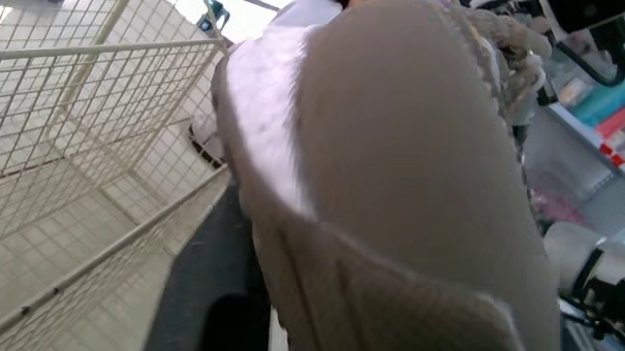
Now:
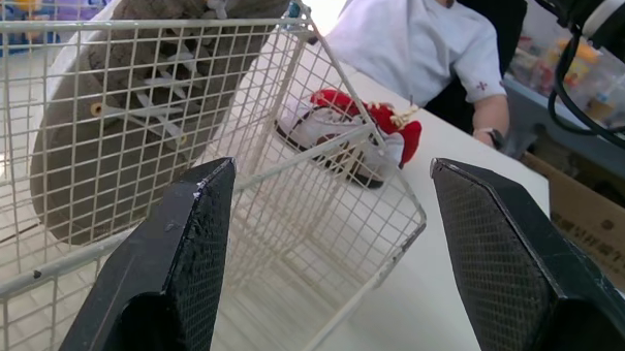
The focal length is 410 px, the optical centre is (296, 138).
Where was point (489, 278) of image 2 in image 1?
on the gripper
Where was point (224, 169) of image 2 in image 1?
on the gripper
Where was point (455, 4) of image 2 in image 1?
hidden
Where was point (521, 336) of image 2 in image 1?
on the gripper
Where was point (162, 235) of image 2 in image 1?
on the gripper
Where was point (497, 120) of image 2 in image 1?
hidden
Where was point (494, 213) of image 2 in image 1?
on the gripper
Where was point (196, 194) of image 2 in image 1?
on the gripper
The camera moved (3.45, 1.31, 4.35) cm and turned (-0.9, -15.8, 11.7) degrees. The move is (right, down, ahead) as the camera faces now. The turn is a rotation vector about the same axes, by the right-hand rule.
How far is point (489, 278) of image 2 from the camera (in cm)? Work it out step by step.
Same point in image 1: it moves with the camera, so can't triangulate
Depth by eye ≈ 7.2 cm
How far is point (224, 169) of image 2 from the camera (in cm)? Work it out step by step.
Same point in image 1: it moves with the camera, so can't triangulate
Depth by eye ≈ 9.2 cm
